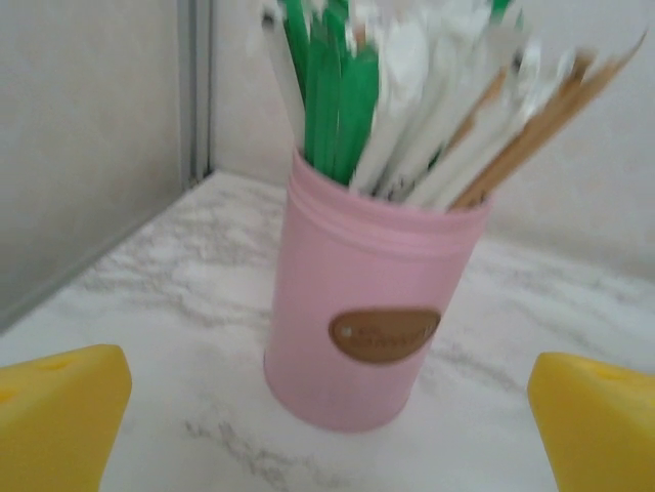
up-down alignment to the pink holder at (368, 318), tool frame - down by 2.1 in
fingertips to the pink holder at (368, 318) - 3.9 in
